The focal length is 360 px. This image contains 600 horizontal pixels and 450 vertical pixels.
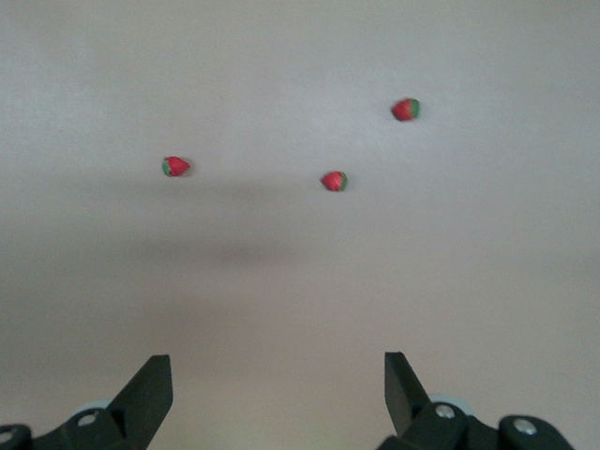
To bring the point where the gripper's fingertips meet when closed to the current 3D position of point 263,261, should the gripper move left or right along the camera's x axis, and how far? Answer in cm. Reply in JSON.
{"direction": "left", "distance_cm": 5.1}

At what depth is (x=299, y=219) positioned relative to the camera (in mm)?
567

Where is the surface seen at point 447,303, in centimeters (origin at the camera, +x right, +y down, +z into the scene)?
(24.1, 12.7, 59.9)

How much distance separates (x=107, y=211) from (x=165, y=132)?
15.6 centimetres

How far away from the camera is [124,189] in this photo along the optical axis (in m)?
0.554

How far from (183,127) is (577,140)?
590 millimetres

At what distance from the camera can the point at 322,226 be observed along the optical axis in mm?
569

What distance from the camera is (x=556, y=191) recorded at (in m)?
0.558

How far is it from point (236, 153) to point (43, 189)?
1.000 ft

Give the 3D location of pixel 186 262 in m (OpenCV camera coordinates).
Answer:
(-0.186, 0.057, 0.581)

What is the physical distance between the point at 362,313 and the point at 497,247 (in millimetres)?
241

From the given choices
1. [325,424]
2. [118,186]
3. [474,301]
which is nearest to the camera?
[118,186]

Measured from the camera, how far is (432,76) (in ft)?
1.709

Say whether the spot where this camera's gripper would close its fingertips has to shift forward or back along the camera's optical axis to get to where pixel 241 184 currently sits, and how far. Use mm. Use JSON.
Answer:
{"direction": "forward", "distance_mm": 390}

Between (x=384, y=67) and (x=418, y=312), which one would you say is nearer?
(x=384, y=67)

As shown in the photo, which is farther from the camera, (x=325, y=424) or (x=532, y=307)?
(x=325, y=424)

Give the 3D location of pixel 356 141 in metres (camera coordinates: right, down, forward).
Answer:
(0.081, -0.127, 0.541)

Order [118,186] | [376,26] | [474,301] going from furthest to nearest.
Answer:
[474,301] → [118,186] → [376,26]

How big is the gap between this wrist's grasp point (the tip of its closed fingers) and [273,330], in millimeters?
460

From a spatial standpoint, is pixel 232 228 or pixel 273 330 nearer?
pixel 232 228

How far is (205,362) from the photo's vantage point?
24.43 inches

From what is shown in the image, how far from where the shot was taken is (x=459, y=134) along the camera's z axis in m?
0.539

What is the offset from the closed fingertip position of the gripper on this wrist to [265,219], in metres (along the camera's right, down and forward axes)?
(-0.046, -0.070, 0.403)

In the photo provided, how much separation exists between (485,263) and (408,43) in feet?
1.179

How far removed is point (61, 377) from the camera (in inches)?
24.60

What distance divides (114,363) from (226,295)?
0.235m

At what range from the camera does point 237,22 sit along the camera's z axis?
504 millimetres
